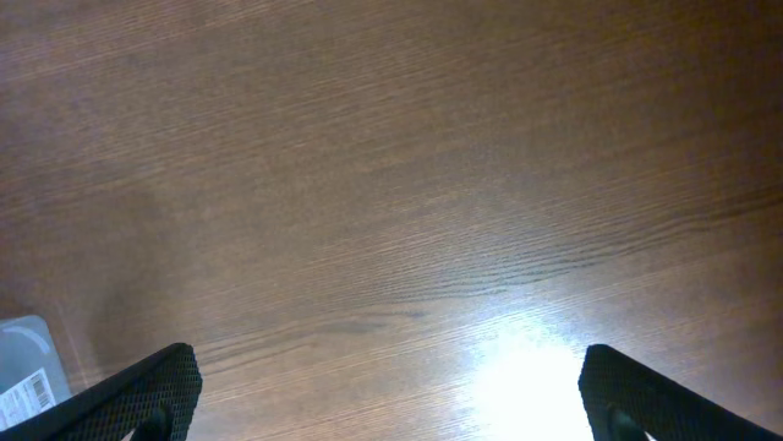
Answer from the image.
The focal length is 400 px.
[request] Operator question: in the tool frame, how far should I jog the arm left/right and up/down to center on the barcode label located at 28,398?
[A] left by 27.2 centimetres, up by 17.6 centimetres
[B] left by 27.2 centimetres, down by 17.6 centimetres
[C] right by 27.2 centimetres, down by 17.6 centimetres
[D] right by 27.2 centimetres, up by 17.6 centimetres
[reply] [B] left by 27.2 centimetres, down by 17.6 centimetres
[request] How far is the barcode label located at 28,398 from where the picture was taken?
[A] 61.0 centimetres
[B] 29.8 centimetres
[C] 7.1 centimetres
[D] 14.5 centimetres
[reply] [B] 29.8 centimetres
